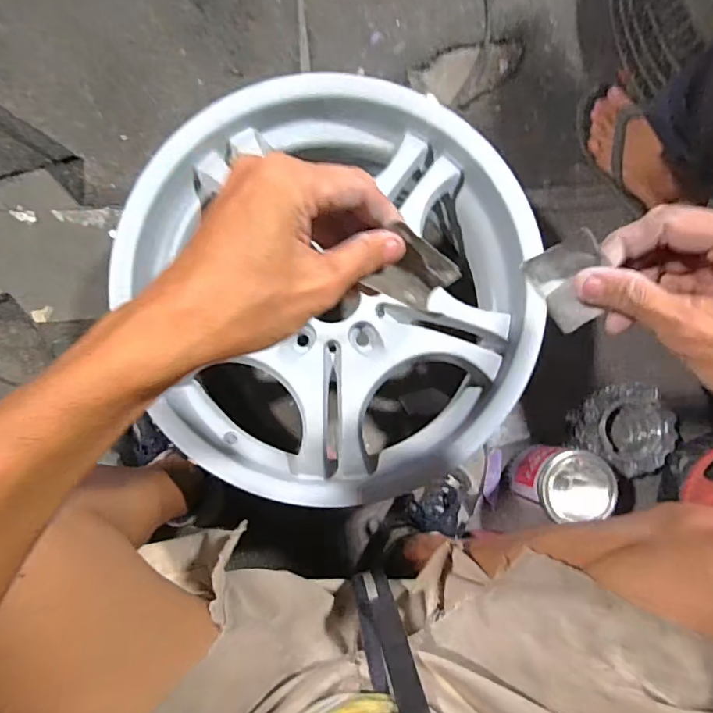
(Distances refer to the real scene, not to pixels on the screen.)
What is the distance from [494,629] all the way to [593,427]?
40.9cm

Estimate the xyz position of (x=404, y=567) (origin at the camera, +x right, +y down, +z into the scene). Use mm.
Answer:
(62, 275, 622)

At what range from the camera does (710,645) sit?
1.034 ft

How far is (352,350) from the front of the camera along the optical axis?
0.57 m

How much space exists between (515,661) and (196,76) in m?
0.85

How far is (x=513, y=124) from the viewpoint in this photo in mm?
808

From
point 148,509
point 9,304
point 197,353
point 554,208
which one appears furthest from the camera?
point 554,208

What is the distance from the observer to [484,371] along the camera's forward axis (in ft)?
1.83

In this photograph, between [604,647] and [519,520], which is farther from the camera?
[519,520]

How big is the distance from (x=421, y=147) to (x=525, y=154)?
0.30 m

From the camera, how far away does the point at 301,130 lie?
1.995 feet

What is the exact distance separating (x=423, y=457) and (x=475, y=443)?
0.187ft

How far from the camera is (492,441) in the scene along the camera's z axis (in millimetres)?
739

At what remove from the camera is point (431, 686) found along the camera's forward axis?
14.78 inches

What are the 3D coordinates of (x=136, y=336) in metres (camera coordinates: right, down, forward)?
(-0.088, -0.007, 0.201)

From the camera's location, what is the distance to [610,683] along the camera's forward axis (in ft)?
1.10

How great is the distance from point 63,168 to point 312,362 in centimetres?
50.8

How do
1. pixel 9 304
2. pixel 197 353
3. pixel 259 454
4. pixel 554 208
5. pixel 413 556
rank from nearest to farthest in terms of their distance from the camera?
pixel 197 353, pixel 259 454, pixel 413 556, pixel 9 304, pixel 554 208

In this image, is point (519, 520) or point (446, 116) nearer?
point (446, 116)

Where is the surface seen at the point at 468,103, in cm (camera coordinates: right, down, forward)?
(17.2, -38.2, 80.0)

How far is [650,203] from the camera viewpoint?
769mm

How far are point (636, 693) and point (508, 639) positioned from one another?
9.6cm
